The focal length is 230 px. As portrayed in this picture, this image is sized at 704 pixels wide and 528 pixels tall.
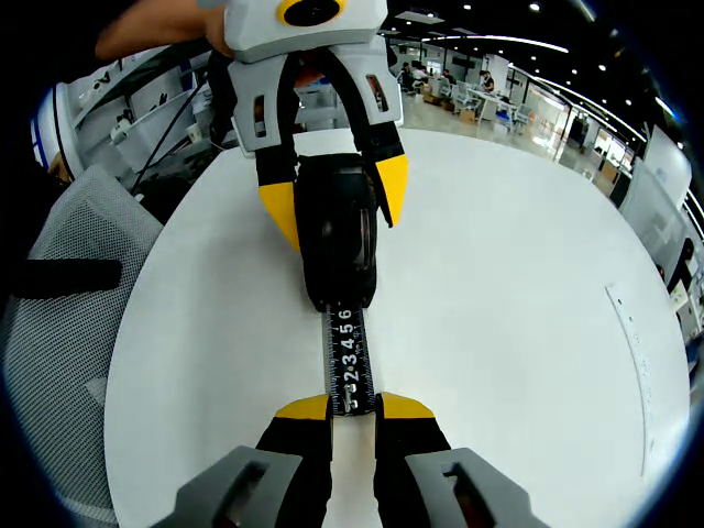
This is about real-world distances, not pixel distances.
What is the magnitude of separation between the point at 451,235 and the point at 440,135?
1.157ft

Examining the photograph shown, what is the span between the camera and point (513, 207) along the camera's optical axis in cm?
25.2

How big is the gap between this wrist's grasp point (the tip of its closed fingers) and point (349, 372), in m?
0.013

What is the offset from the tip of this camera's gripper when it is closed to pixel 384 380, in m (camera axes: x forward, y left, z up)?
(0.010, -0.014, -0.001)

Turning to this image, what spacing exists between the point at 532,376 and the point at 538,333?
40 millimetres

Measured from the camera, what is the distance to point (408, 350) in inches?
5.80

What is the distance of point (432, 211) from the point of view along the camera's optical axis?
23.4cm

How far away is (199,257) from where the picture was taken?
20.0cm

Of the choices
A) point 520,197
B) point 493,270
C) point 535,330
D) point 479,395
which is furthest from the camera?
point 520,197

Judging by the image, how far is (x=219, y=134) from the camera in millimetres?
729

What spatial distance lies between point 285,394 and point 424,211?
214 millimetres

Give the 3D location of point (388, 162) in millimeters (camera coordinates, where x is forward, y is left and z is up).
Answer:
(128, -20, 72)

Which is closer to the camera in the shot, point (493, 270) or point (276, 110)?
point (276, 110)

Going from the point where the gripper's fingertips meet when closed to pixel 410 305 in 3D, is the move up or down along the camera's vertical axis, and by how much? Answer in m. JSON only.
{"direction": "up", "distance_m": 0.043}

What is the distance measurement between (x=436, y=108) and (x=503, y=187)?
4.844 metres

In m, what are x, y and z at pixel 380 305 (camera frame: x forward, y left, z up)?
(0.168, -0.018, -0.018)

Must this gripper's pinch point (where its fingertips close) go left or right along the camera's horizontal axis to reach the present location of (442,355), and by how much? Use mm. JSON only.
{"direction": "right", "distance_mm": 55}

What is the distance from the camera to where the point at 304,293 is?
17.5 centimetres

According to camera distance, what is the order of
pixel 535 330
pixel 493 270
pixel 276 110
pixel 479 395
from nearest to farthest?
1. pixel 276 110
2. pixel 479 395
3. pixel 535 330
4. pixel 493 270

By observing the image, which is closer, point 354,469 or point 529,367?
point 354,469

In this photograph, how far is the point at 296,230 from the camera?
138 mm

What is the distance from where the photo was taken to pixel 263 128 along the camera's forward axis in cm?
10.7

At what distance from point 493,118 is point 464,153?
4.655m

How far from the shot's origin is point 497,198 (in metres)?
0.262

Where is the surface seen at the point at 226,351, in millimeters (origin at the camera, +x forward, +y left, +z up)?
(144, 93, -52)

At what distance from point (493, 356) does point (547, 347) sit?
6.1cm

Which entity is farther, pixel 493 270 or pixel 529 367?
pixel 493 270
